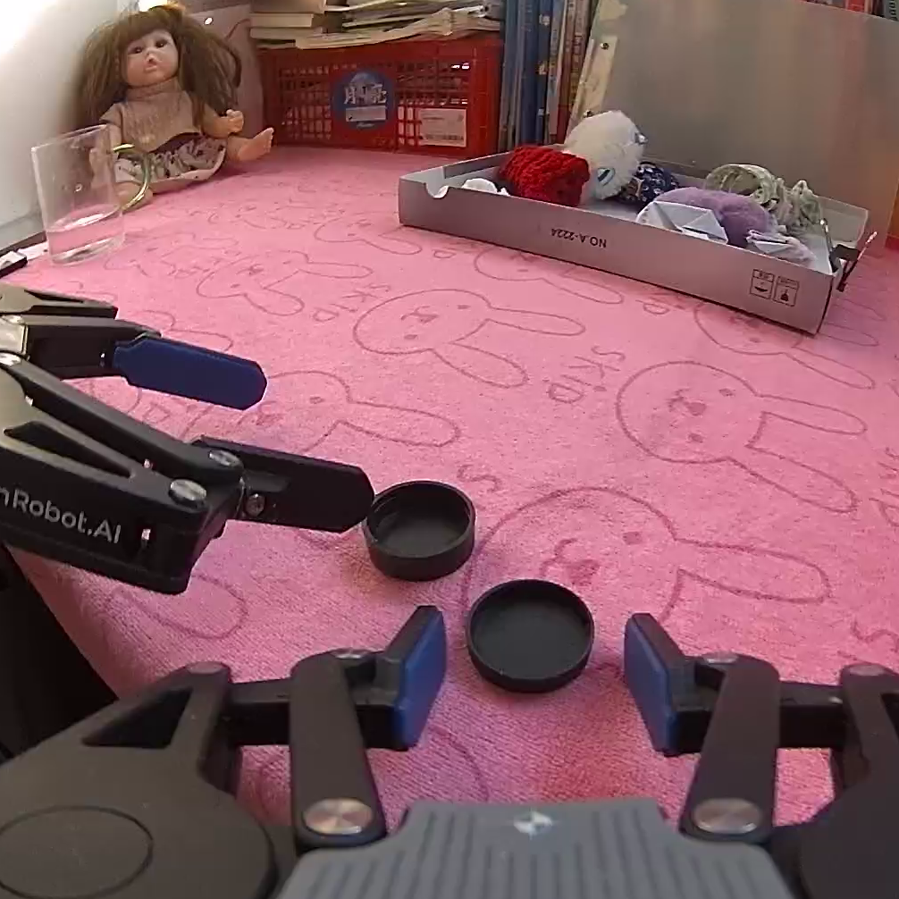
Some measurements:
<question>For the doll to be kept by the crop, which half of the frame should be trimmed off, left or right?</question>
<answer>right</answer>
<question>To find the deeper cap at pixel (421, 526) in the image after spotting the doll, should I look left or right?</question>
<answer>right</answer>
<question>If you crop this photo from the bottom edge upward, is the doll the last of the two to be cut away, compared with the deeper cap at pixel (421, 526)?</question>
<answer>yes</answer>
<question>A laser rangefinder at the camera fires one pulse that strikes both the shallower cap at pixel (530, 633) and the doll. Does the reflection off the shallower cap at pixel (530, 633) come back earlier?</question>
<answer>yes</answer>
